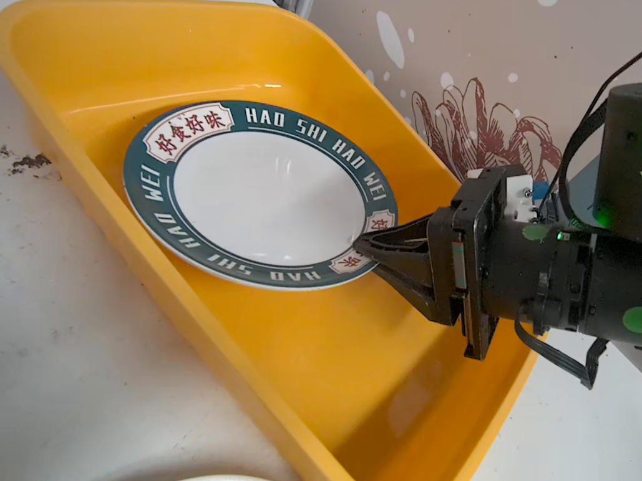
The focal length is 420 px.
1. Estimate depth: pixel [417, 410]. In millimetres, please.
298 millimetres
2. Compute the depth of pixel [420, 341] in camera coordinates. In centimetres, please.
33.7 centimetres
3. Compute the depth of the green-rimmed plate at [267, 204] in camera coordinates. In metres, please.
0.339 metres
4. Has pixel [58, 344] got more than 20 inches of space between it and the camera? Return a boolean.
false
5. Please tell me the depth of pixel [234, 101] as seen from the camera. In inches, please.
14.6 inches
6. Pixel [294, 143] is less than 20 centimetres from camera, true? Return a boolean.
false
